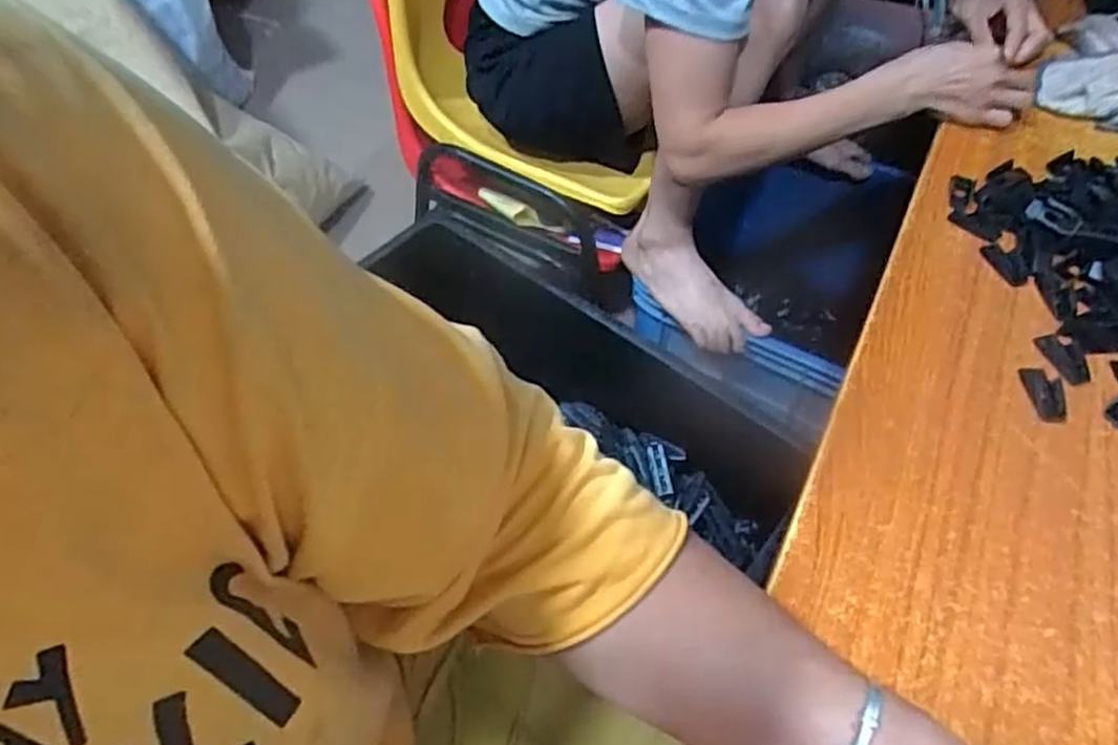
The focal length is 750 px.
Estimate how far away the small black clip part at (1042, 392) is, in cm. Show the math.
Edges: (1033, 368), (1061, 422)
Real span ≈ 4.0 cm
Span in pixels = √((1061 − 1033)² + (422 − 368)²) = 61 px
Distance = focal length × real span / span in pixels = 750 × 4.0 / 61 = 49.2 cm
